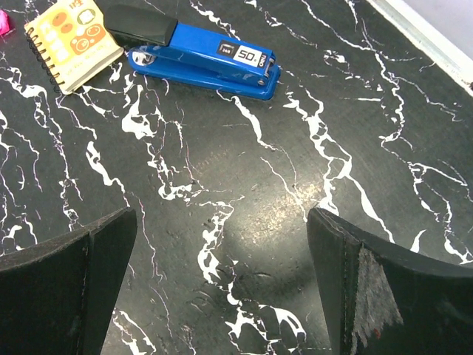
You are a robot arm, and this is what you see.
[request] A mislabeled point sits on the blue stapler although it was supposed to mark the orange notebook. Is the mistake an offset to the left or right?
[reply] right
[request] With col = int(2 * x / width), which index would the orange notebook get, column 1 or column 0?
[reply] column 0
